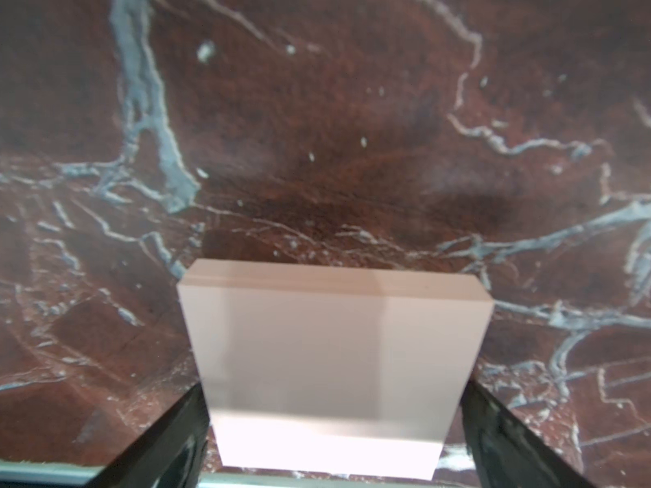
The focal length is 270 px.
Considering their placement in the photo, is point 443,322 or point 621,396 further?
point 621,396

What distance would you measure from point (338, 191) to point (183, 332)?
66mm

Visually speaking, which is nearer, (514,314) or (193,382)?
(514,314)

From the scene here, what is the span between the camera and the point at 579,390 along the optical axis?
91mm

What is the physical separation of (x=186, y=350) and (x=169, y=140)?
64mm

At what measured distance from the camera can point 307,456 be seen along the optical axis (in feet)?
0.32

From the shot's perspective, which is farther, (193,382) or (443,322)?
(193,382)

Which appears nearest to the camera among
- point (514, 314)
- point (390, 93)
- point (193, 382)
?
point (390, 93)

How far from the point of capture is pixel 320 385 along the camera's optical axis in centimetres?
8.0

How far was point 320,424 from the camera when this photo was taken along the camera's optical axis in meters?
0.09

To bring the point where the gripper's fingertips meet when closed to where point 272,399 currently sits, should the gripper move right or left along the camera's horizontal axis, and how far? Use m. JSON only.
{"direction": "left", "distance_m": 0.020}

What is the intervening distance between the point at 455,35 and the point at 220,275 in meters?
0.07

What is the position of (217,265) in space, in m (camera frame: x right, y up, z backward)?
(-0.028, -0.005, -0.073)

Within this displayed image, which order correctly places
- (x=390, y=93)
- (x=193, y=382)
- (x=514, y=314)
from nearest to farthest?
(x=390, y=93), (x=514, y=314), (x=193, y=382)

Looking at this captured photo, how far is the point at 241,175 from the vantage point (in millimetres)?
66

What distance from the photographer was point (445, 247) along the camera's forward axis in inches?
2.79

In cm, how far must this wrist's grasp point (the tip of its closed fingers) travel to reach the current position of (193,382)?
5.1

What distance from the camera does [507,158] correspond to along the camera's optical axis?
60mm

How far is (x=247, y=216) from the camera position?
0.07m

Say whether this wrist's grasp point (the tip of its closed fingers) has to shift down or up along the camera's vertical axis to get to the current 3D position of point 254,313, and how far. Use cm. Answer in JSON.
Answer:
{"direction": "up", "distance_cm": 3.3}

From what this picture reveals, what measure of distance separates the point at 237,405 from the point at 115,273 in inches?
2.01

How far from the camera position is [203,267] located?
0.07m

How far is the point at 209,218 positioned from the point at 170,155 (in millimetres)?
16

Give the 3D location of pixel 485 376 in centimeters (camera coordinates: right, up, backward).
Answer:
(5.4, -4.2, -9.1)

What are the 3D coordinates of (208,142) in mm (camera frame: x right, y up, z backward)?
(-26, 22, -63)

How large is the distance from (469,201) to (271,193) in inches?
1.89

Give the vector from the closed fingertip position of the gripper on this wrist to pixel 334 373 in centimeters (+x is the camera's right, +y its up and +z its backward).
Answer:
(-0.1, 1.6, 1.9)
